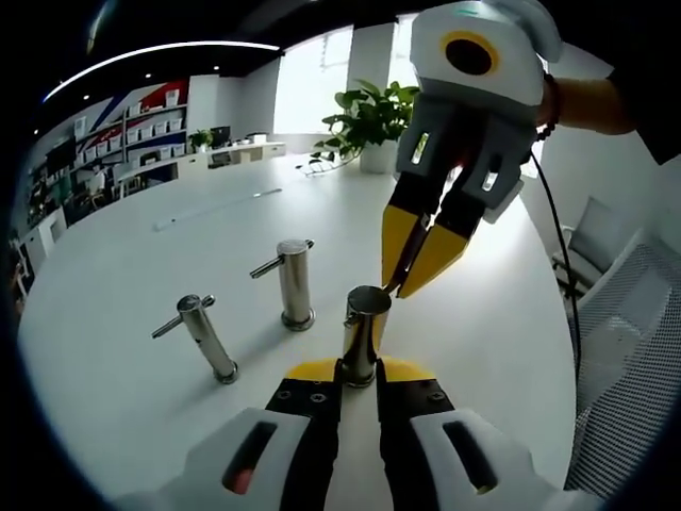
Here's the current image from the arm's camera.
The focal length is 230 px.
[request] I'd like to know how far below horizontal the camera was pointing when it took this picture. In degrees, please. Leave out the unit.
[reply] 31
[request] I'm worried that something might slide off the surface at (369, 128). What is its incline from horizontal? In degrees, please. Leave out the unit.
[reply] 76
